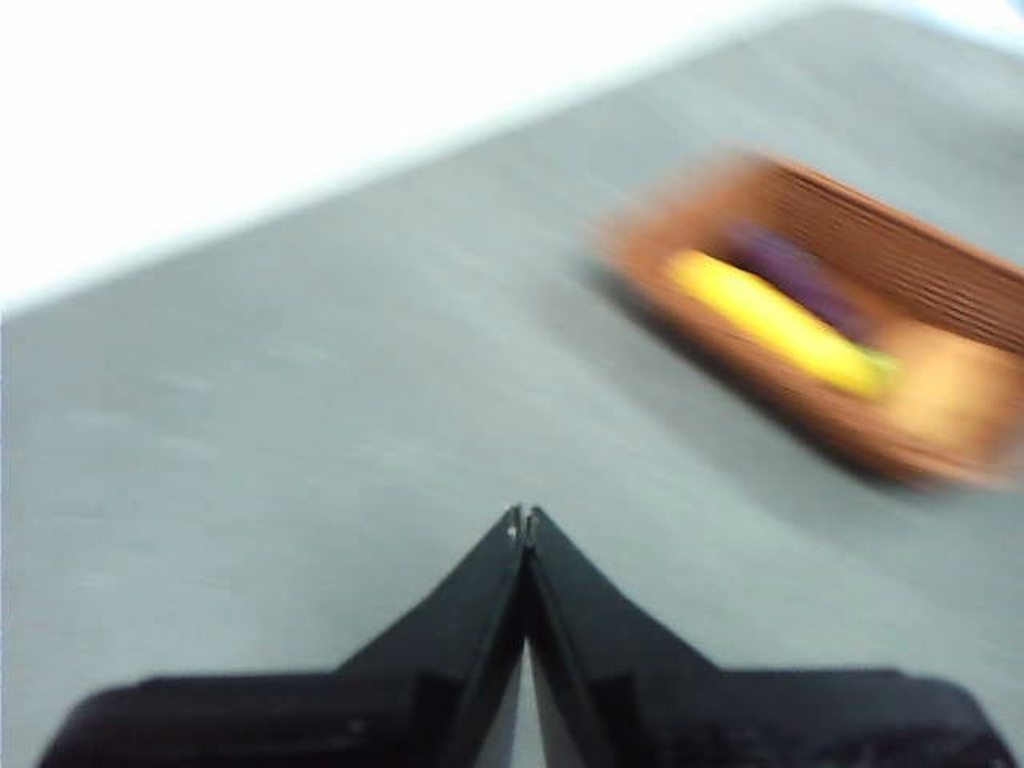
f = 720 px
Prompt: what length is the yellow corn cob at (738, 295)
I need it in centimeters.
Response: I'd say 17.6 cm.

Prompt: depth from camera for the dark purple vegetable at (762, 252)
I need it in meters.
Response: The depth is 0.525 m.

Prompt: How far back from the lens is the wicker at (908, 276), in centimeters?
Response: 52.6 cm.

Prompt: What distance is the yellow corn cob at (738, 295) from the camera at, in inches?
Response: Its depth is about 19.5 in.

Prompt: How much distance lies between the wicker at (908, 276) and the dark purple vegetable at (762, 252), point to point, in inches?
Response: Roughly 4.2 in.

